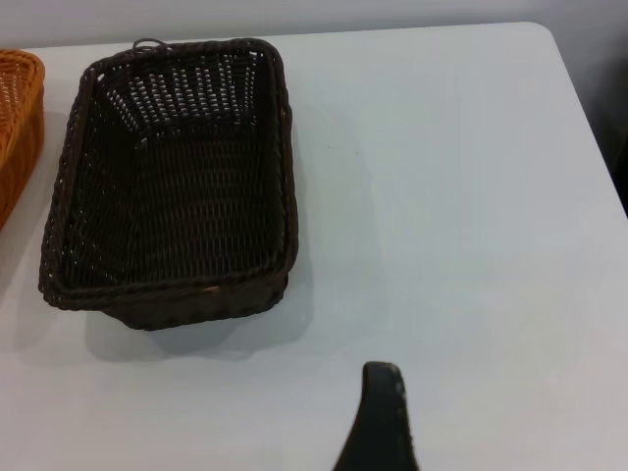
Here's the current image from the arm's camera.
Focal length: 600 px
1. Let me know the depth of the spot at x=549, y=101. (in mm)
The spot at x=549, y=101 sits about 653 mm away.
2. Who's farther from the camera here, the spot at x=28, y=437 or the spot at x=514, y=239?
The spot at x=514, y=239 is the more distant one.
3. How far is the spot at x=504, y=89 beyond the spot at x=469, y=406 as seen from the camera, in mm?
Estimated 189 mm.
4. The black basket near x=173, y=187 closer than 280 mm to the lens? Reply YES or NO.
NO
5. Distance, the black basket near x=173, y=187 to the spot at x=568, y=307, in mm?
About 391 mm, straight-line.
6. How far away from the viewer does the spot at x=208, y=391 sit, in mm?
About 492 mm from the camera.
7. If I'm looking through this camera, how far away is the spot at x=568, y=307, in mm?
The depth is 518 mm.
